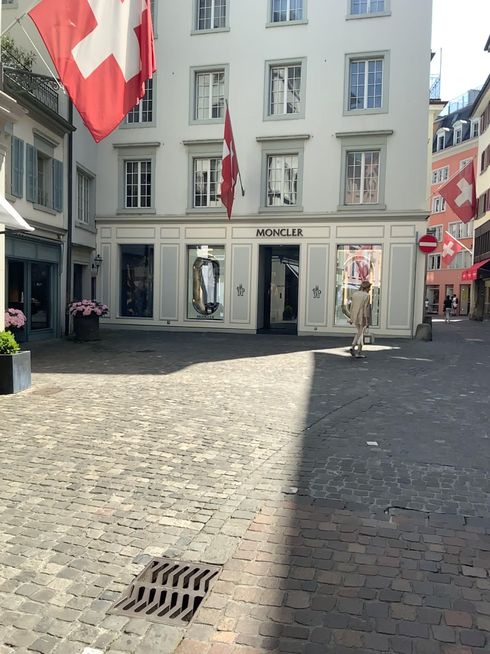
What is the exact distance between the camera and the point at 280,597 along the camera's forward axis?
2.49 m

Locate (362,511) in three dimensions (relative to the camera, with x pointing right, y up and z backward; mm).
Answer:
(735, -1172, -3447)

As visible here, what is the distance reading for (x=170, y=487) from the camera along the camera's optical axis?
12.5 ft

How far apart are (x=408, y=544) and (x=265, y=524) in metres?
0.82

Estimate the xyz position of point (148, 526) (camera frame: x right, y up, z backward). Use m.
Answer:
(-0.58, -1.19, -3.23)

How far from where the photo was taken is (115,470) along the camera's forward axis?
13.5 feet

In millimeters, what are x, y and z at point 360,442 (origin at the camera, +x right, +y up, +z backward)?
(1029, -1056, -4938)

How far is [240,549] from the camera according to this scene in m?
2.96

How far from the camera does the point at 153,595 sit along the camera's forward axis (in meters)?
2.56

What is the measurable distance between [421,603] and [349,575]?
37 centimetres

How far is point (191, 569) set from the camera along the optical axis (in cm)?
276

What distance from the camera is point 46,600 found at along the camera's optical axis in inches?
96.0

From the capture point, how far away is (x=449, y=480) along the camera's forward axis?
3934mm

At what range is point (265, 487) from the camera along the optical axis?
384 centimetres
